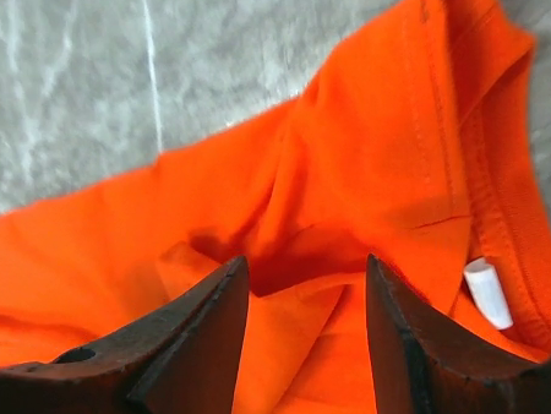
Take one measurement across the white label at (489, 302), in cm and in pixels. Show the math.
Physical span: about 2.8 cm
Edges: (475, 259), (498, 328)
Span in the image = sqrt((498 - 475)^2 + (328 - 259)^2) = 73 px
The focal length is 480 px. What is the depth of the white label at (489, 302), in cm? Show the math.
Depth = focal length * physical span / span in the image = 480 * 2.8 / 73 = 18.4 cm
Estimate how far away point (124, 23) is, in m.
0.243
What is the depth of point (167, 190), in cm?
23.9
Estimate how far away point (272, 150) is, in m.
0.201
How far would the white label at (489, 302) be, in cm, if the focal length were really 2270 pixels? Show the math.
Depth = focal length * physical span / span in the image = 2270 * 2.8 / 73 = 87.1 cm
